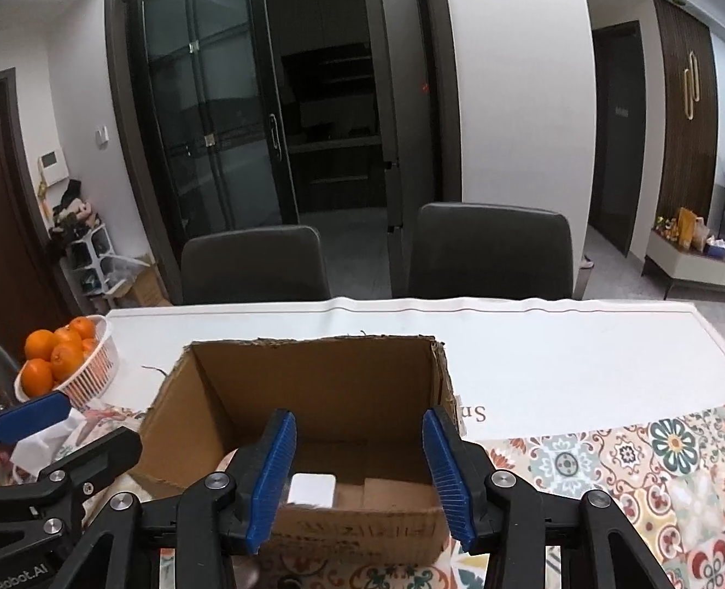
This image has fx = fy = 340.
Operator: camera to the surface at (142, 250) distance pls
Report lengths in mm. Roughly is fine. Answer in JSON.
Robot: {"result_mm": 1584}
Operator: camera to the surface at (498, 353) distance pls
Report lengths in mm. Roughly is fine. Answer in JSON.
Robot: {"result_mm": 458}
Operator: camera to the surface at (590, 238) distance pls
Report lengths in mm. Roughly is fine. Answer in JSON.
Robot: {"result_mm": 2589}
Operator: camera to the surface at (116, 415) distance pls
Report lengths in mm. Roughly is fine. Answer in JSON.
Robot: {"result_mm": 362}
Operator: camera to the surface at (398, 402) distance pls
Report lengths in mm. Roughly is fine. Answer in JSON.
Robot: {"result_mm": 305}
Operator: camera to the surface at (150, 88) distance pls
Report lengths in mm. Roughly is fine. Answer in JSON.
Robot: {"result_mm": 1198}
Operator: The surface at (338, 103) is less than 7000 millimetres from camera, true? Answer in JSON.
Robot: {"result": true}
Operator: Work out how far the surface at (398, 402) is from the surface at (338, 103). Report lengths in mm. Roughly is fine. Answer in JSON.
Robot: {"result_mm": 3288}
